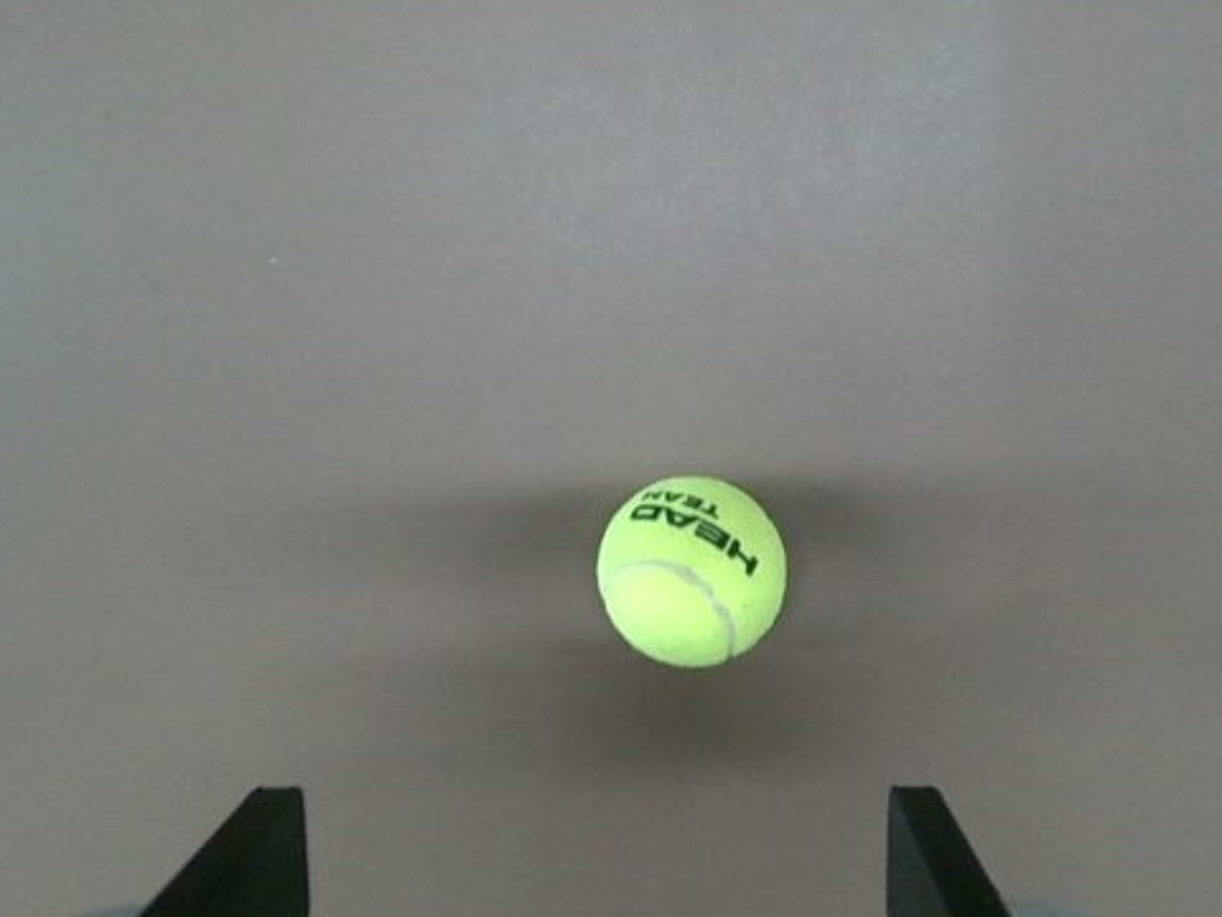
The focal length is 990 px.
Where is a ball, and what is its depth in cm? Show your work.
Pixel: (693, 571)
Edge pixels: (596, 573), (787, 573)
Apparent size = 787 - 596 = 191 px
Real size ~ 6.5 cm
Depth = focal length * real size / apparent size = 990 * 6.5 / 191 = 33.7 cm
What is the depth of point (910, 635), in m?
0.379
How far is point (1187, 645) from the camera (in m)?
0.375
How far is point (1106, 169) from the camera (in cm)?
35.4
